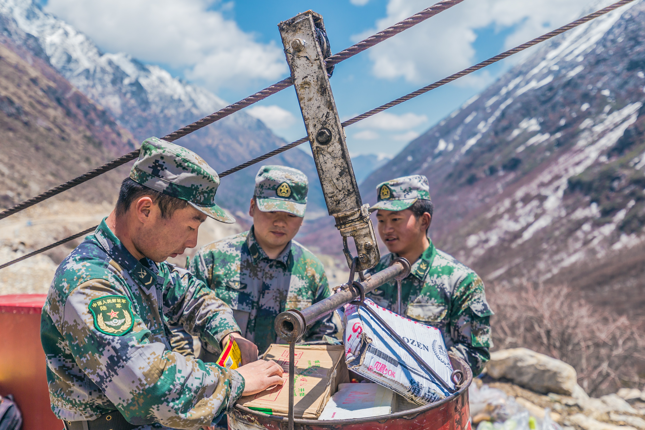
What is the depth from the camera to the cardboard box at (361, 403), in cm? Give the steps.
Edges: (325, 406), (395, 402)
Actual span across the line of sight ~ 28.4 cm
Apparent span = sqrt((395 - 325)**2 + (406 - 402)**2) = 70 px
Focal length ~ 410 px
Depth = focal length * actual span / apparent span = 410 * 28.4 / 70 = 166.3 cm
